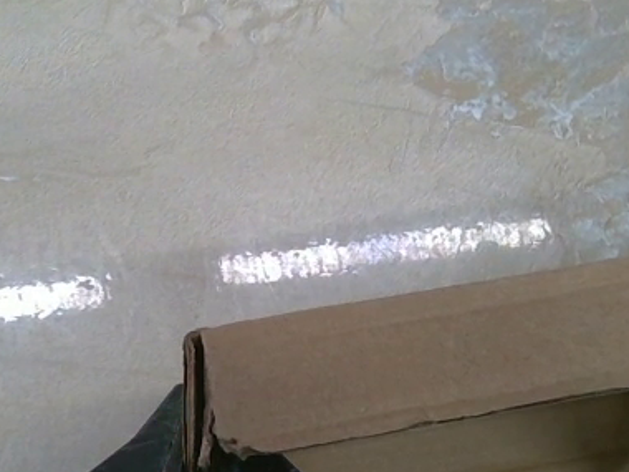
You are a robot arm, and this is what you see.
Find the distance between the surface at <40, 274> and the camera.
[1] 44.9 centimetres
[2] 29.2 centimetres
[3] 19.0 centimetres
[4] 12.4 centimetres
3

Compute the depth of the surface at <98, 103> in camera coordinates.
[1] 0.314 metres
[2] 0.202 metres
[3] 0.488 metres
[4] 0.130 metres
2

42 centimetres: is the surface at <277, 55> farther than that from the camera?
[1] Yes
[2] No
2

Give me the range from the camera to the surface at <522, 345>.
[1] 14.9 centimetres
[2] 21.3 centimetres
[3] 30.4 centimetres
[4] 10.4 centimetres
4

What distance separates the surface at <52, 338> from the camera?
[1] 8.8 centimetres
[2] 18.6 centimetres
2

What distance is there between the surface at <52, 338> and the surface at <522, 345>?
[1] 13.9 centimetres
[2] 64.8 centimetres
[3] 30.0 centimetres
1

